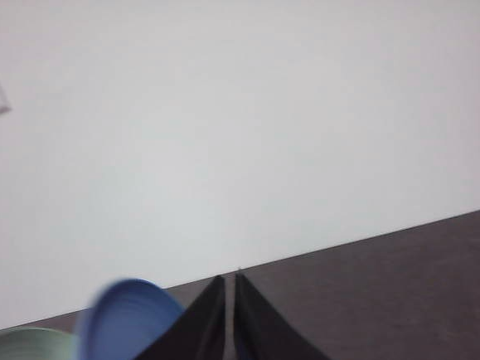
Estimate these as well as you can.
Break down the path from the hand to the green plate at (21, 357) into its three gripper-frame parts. 0.232 metres left; 0.247 metres down; 0.224 metres forward
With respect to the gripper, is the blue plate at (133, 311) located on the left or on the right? Left
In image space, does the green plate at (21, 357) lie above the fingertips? No
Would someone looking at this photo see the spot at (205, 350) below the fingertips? Yes
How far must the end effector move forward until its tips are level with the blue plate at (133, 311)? Around 0.217 metres
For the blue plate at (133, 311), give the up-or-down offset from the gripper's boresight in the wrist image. 0.179 metres down
